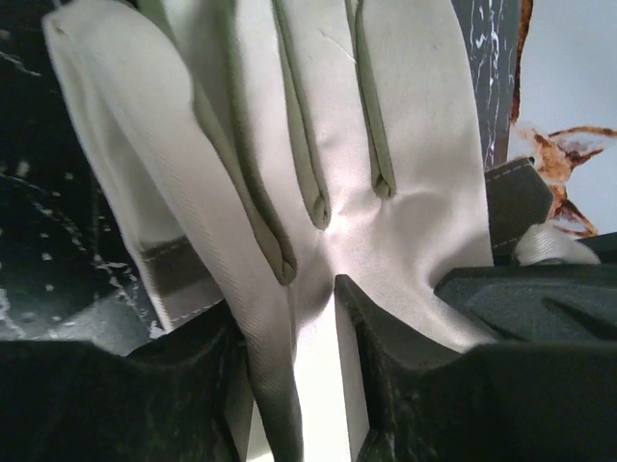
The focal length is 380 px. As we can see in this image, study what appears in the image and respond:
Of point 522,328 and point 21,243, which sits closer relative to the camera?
point 21,243

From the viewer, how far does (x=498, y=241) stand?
0.17m

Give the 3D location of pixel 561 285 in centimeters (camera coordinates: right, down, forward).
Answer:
(8.7, 1.7, 12.5)

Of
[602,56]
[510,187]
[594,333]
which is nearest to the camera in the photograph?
[594,333]

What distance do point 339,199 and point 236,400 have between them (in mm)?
83

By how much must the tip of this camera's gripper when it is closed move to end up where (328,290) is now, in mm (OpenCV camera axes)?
(12, 4, 4)

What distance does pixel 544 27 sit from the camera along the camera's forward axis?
1.353ft

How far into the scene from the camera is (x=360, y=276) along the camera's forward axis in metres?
0.16

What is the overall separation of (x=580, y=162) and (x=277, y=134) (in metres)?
0.48

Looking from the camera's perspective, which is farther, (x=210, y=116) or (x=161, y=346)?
(x=210, y=116)

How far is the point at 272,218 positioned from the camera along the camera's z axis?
12.3 centimetres

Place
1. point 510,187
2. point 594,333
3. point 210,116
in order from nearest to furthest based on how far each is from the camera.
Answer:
point 210,116, point 594,333, point 510,187

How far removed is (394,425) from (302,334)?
0.275 feet

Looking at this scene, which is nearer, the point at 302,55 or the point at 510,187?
the point at 302,55

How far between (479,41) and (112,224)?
1.042ft

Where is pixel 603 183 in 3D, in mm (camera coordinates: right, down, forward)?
(360, -61, 446)

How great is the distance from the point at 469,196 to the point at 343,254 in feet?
0.17

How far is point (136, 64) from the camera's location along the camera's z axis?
93 mm

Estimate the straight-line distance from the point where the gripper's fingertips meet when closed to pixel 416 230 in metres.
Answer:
0.05

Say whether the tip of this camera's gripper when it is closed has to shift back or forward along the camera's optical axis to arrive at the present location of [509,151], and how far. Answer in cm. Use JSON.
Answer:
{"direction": "forward", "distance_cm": 35.0}

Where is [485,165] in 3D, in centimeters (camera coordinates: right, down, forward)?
(19.0, -7.2, 38.7)

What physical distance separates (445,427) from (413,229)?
4.42 inches

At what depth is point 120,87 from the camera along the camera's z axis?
3.53 inches

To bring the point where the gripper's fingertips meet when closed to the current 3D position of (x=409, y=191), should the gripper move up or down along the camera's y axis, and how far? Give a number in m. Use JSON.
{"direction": "up", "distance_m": 0.036}

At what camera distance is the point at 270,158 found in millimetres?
124

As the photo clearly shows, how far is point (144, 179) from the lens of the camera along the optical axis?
0.12 meters

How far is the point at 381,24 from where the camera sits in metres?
0.14
